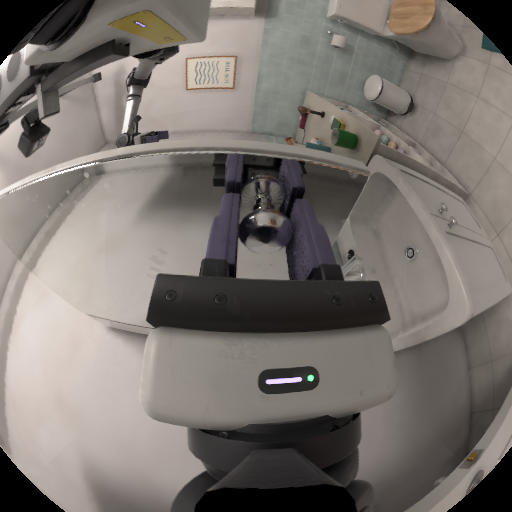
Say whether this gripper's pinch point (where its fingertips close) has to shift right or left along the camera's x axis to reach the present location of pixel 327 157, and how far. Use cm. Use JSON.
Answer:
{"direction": "right", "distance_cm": 3.9}

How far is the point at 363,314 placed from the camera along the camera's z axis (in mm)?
64

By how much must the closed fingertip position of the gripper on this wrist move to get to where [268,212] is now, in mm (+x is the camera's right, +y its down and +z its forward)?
(1, 2, -23)

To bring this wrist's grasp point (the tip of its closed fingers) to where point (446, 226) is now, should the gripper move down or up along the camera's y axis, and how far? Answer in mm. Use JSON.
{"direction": "up", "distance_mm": 58}

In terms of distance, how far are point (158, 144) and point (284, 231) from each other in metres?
0.098

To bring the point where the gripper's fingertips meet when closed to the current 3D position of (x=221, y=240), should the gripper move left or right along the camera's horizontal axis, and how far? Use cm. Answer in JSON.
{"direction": "left", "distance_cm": 2.1}

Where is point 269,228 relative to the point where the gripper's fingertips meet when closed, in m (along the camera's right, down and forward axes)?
(0.002, 0.011, -0.022)

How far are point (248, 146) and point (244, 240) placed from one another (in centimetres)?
5.7

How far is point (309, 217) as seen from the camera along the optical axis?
0.104 meters

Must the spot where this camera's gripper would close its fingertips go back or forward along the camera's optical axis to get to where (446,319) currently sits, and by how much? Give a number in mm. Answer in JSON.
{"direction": "forward", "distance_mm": 127}

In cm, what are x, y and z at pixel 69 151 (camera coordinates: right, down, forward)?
(-153.3, -85.9, 86.8)

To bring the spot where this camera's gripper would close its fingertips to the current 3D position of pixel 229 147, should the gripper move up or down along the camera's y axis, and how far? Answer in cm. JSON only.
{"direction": "up", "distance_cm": 3.6}

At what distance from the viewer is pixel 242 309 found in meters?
0.062

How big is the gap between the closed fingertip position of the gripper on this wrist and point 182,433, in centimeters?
63.8

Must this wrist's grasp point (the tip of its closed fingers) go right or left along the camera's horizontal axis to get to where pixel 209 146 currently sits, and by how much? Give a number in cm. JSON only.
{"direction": "left", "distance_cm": 3.2}

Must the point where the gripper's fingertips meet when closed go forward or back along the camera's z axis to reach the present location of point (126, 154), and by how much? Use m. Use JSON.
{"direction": "back", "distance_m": 0.038}

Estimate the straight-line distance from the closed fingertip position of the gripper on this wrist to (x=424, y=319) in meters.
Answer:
0.620

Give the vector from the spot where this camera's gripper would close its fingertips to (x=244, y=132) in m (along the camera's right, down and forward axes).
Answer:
(-0.109, -1.080, 1.347)

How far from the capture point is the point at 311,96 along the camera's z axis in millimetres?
1037

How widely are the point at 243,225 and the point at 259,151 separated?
4.5cm
